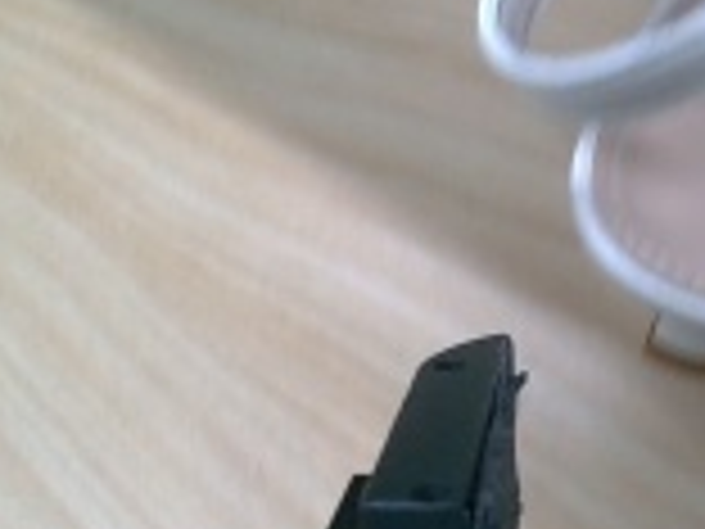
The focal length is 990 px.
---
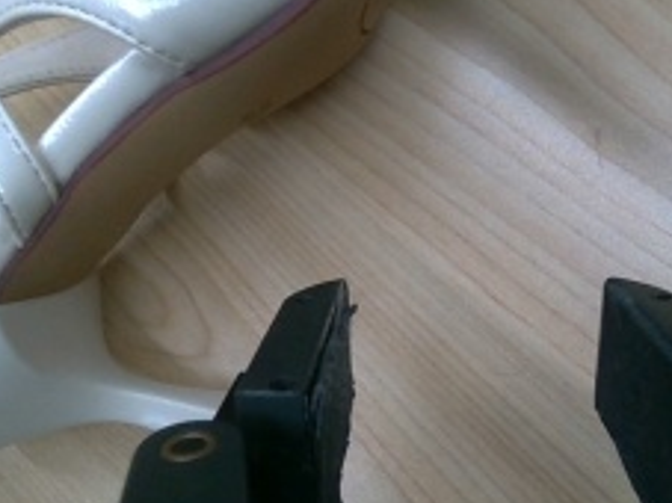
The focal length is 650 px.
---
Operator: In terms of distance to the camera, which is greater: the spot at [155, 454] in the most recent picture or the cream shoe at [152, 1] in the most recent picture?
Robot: the cream shoe at [152, 1] in the most recent picture
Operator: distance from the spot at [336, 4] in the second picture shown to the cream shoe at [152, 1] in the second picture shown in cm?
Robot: about 3.0 cm
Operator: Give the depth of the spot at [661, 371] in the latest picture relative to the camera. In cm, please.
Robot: about 7.5 cm
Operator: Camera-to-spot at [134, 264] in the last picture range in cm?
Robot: about 17.0 cm
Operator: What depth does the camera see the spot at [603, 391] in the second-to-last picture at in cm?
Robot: about 19.5 cm
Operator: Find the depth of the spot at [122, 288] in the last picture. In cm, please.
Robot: about 16.9 cm
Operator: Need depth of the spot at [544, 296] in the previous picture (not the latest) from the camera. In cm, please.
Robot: about 20.8 cm
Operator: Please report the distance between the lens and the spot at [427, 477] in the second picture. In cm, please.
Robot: about 14.6 cm
